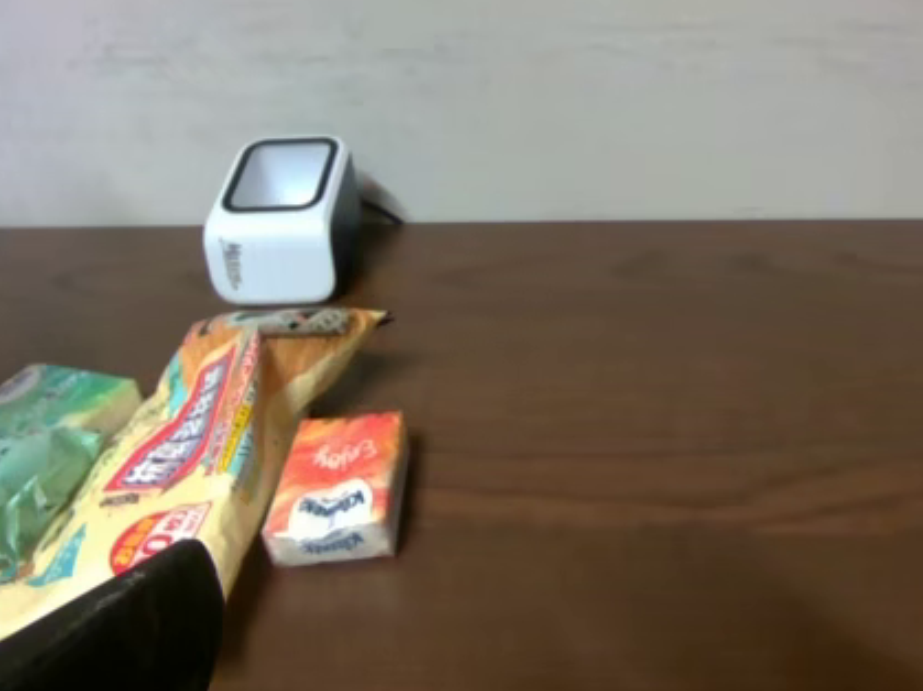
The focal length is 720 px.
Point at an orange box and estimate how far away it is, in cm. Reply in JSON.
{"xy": [333, 518], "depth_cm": 29.3}
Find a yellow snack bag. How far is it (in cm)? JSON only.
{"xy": [181, 483], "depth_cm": 29.6}
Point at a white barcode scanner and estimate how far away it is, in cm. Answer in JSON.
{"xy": [283, 218], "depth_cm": 48.2}
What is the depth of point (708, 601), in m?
0.282
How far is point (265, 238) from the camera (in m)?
0.479
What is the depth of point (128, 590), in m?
0.078
